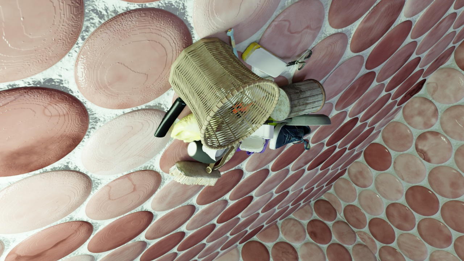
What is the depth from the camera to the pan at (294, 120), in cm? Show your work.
Opposite edges: (266, 120), (330, 120)
True size parallel to the image plane ≈ 25.2 cm
Size in the image = 330 - 266 = 64 px
Focal length ≈ 330 px
Depth = focal length × true size / size in the image = 330 × 25.2 / 64 = 129.9 cm
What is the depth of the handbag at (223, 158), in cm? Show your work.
Opposite edges: (206, 171), (240, 143)
True size parallel to the image plane ≈ 16.5 cm
Size in the image = √((240 - 206)² + (171 - 143)²) = 44 px
Depth = focal length × true size / size in the image = 330 × 16.5 / 44 = 123.8 cm
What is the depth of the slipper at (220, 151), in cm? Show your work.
Opposite edges: (200, 134), (251, 133)
True size parallel to the image plane ≈ 17.4 cm
Size in the image = √((251 - 200)² + (134 - 133)²) = 51 px
Depth = focal length × true size / size in the image = 330 × 17.4 / 51 = 112.6 cm
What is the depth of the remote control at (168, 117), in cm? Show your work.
Opposite edges: (182, 99), (156, 137)
True size parallel to the image plane ≈ 13.1 cm
Size in the image = √((182 - 156)² + (137 - 99)²) = 46 px
Depth = focal length × true size / size in the image = 330 × 13.1 / 46 = 94.0 cm
